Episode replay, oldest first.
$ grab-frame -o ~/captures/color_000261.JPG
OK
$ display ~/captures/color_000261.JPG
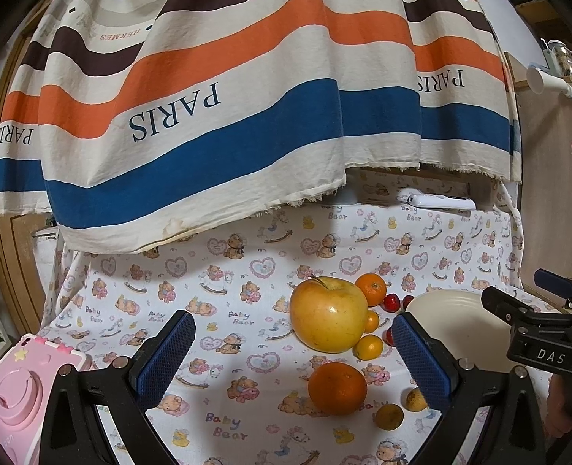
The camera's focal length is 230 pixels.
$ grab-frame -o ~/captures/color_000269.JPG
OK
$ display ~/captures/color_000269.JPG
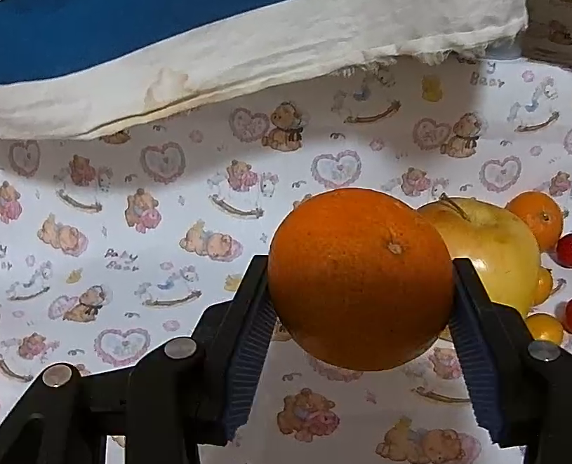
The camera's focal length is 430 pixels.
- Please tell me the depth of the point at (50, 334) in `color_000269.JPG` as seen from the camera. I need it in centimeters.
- About 25.6cm.
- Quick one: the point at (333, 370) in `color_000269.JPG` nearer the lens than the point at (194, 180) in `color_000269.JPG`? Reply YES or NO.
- YES.
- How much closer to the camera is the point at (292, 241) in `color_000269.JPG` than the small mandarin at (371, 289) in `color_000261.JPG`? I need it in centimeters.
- 20.7cm.
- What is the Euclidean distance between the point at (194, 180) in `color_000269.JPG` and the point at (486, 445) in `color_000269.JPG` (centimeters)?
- About 26.3cm.
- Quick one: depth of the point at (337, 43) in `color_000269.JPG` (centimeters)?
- About 21.1cm.
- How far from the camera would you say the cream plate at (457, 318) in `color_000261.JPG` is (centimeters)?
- About 25.1cm.
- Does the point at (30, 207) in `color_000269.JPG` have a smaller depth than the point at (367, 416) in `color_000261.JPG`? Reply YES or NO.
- NO.
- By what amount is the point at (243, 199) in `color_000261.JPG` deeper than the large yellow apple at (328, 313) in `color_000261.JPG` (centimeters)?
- About 3.8cm.
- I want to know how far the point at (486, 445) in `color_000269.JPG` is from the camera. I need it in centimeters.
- About 18.0cm.
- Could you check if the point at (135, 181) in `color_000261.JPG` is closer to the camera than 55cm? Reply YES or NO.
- YES.
